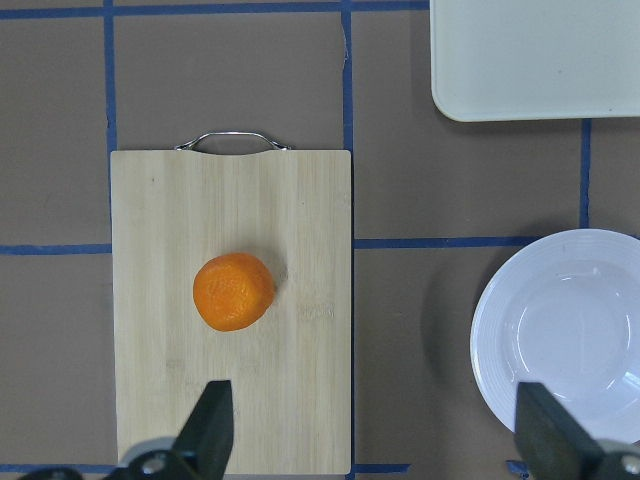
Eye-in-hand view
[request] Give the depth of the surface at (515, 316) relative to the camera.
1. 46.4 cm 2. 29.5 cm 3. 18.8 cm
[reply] 1
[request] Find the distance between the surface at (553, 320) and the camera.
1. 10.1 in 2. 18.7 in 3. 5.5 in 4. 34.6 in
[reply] 2
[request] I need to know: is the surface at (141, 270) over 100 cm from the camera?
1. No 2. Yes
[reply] 1
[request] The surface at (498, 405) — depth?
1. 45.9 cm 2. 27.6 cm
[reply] 1
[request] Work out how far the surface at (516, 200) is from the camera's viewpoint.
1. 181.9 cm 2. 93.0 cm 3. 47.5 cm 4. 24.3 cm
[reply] 3
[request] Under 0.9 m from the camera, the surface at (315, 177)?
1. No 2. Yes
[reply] 2
